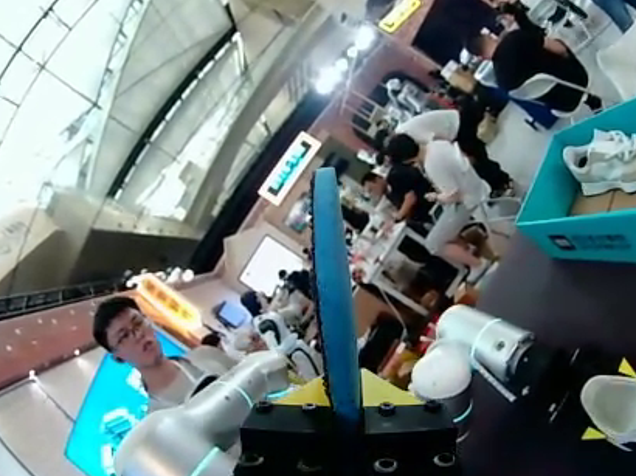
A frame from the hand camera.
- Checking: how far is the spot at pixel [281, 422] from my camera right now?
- 3.0in.
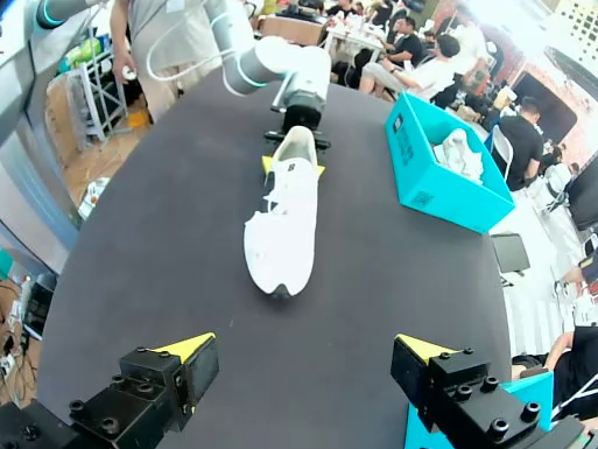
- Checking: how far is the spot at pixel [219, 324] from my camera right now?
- 12.5in.
